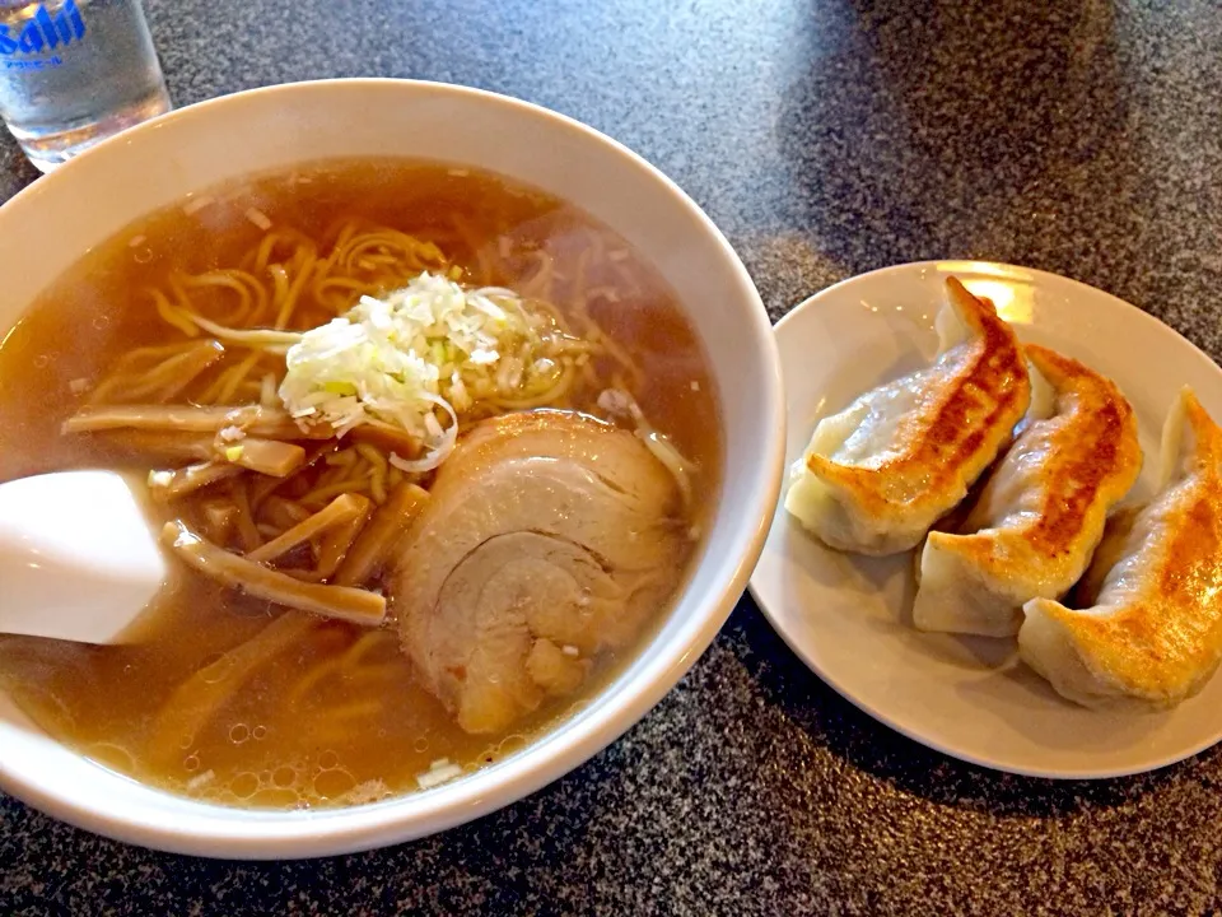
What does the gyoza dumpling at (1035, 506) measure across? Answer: 3.5cm
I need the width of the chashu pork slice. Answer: 8.1cm
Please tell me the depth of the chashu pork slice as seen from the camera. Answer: 34.1cm
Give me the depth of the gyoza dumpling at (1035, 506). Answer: 37.3cm
